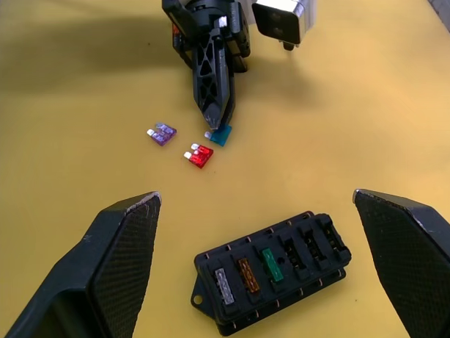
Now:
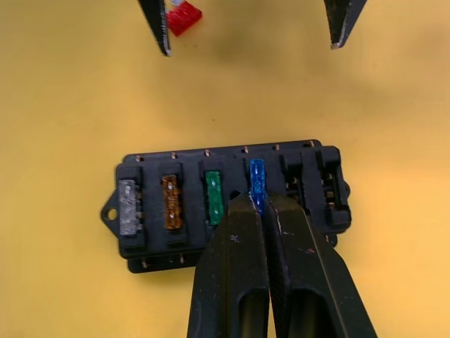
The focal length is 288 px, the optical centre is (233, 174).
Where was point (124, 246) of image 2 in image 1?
[229, 312]
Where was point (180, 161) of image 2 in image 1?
[239, 248]
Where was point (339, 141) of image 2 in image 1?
[322, 207]
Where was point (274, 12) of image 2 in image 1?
[255, 138]
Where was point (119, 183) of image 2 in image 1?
[209, 273]
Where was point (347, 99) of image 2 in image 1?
[316, 180]
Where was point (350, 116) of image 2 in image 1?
[322, 190]
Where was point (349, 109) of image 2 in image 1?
[320, 186]
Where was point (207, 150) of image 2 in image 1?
[247, 237]
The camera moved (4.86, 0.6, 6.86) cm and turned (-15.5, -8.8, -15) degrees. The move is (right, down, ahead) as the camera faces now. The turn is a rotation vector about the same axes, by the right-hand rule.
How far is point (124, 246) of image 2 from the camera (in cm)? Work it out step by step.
In image 1: (229, 312)
Lens distortion: small
Without the rotation = (229, 312) rotated by (15.5, 8.8, 15) degrees = (249, 226)
Shift in x = 249 − 124 = 125 px
Pixels from centre = 249 − 233 = 16 px
Depth = (focal length × move right − pixels from centre × move ahead) / shift = (288 × 4.86 − 16 × 6.86) / 125 = (1399.68 − 109.76) / 125 = 1289.92 / 125 = 10.3 cm
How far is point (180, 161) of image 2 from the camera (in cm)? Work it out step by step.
In image 1: (239, 248)
Lens distortion: small
Without the rotation = (239, 248) rotated by (15.5, 8.8, 15) degrees = (274, 174)
Shift in x = 274 − 180 = 94 px
Pixels from centre = 274 − 233 = 41 px
Depth = (focal length × move right − pixels from centre × move ahead) / shift = (288 × 4.86 − 41 × 6.86) / 94 = (1399.68 − 281.26) / 94 = 1118.42 / 94 = 11.9 cm
